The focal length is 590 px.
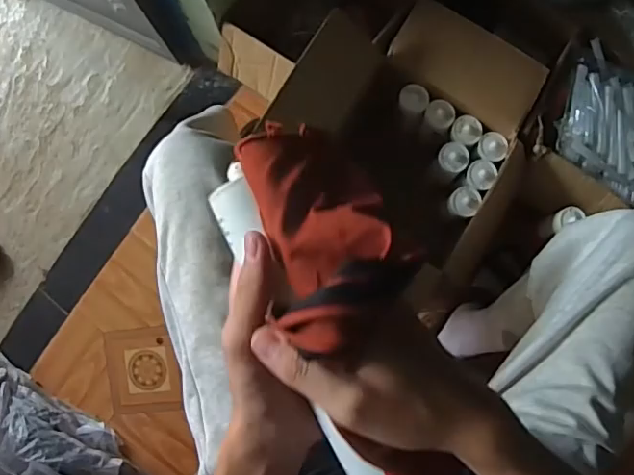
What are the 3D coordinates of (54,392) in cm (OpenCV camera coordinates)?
(-52.0, 31.1, 106.6)

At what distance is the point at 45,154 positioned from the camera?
118.2 cm

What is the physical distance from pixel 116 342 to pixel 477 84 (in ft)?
2.634

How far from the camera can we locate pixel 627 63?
88.6 cm

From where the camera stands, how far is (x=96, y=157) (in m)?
1.173

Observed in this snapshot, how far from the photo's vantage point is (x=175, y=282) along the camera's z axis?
1.897ft

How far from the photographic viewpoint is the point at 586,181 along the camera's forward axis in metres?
0.886

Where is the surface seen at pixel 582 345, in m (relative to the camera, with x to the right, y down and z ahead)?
(0.288, 0.118, 0.587)

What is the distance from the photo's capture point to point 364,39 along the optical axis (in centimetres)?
87.8

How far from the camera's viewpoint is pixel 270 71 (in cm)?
93.1

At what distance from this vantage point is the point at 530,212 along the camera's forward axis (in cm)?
95.7

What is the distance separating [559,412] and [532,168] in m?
0.482

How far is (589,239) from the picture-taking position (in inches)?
27.41

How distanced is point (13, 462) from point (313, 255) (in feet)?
2.859

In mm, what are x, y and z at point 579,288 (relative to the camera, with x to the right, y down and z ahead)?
(307, 60, 641)
